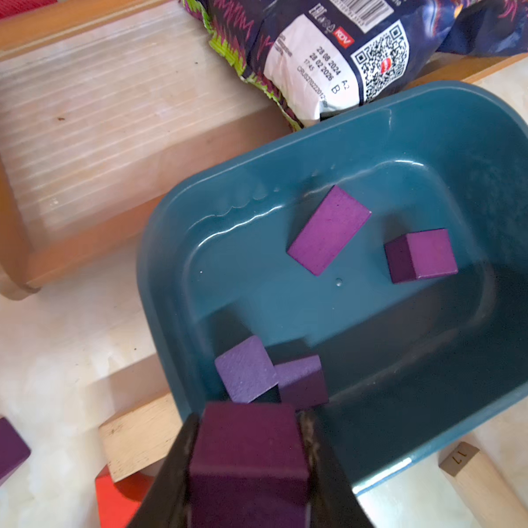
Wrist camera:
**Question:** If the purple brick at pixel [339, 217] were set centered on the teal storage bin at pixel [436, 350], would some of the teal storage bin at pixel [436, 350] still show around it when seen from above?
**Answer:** Yes.

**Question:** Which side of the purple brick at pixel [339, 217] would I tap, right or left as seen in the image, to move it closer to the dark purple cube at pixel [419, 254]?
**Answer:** Left.

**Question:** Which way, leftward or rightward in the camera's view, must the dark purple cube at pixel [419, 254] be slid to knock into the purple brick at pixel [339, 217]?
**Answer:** Leftward.

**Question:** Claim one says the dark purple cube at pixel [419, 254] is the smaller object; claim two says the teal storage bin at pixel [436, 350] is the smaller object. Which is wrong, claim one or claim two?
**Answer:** Claim two.

